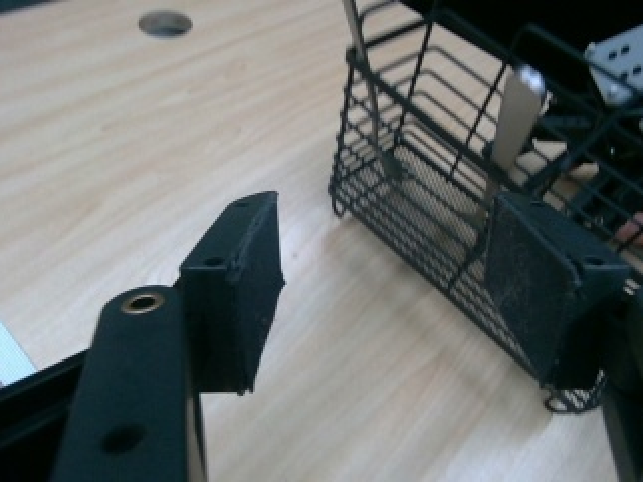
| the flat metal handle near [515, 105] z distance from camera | 14 cm. |
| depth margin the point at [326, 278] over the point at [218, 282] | 21 cm. |
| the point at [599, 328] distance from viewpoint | 7 cm. |
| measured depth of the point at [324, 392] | 24 cm. |
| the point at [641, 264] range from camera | 31 cm. |
